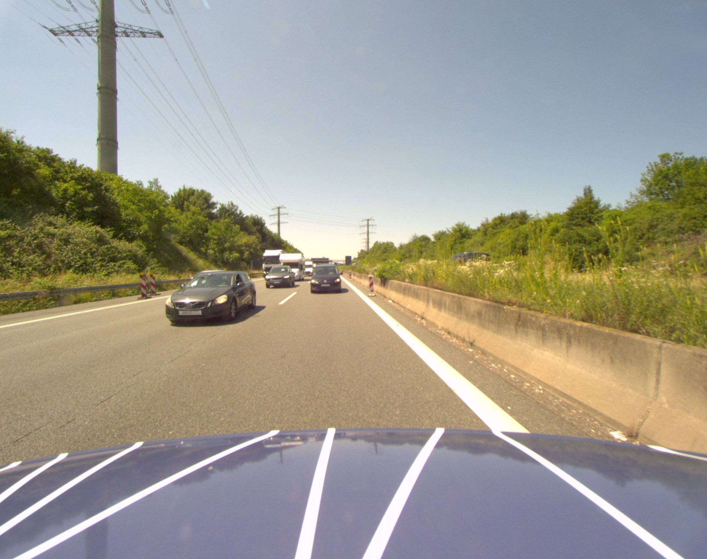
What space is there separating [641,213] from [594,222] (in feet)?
16.6

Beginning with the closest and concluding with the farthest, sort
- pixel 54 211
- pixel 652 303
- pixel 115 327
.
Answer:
pixel 652 303 < pixel 115 327 < pixel 54 211

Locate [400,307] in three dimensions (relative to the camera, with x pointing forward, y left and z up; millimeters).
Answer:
(11645, -1614, -967)

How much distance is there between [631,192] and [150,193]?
5786cm

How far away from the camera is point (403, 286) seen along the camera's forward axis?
475 inches

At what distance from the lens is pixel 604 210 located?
37.4m

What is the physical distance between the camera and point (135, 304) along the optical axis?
1508 centimetres

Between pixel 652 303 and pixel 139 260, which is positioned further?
pixel 139 260

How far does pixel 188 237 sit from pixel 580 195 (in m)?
51.3

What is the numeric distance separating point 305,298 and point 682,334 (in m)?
13.9

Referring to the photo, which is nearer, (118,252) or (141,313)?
(141,313)

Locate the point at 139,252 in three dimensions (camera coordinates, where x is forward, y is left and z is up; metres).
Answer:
(27.00, 19.02, 2.39)

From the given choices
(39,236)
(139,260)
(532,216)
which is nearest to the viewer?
(39,236)

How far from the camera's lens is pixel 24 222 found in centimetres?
2005

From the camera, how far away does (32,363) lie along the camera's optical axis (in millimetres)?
5639

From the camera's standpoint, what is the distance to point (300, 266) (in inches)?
1383

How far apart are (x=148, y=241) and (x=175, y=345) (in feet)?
101

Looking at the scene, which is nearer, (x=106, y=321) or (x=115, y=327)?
(x=115, y=327)

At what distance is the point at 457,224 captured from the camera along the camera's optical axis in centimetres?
7589

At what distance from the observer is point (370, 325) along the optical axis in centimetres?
881

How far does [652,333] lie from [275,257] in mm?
43340

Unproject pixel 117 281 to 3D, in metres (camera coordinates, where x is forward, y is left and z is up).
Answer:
(20.32, 15.80, -0.11)

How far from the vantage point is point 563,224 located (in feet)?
128
